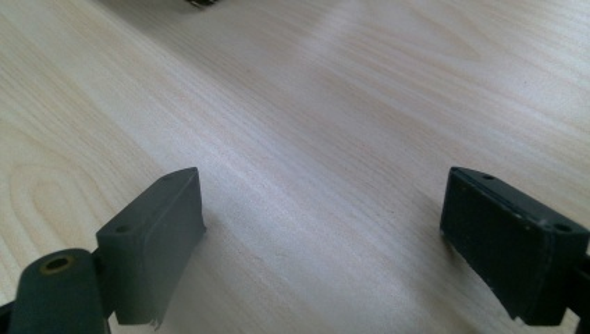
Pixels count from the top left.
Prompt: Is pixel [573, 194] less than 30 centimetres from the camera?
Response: yes

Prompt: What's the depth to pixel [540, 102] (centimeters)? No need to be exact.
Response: 14 centimetres

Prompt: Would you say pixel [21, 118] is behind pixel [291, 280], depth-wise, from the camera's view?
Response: yes

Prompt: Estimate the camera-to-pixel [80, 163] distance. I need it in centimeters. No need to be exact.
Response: 12 centimetres

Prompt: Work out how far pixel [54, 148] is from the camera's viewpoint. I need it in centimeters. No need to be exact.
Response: 13 centimetres

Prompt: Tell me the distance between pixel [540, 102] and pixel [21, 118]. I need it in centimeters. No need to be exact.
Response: 24 centimetres

